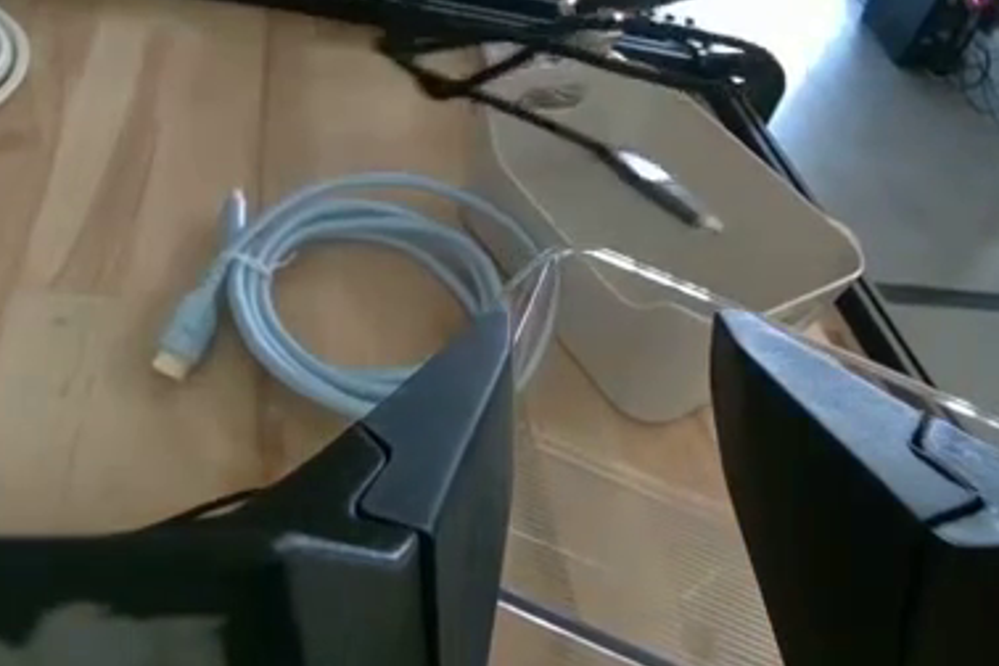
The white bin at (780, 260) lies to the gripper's right.
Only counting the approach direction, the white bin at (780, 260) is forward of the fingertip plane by 33.7 centimeters.
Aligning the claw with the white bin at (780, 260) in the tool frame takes 11.5 centimeters to the right and 13.5 centimeters down.
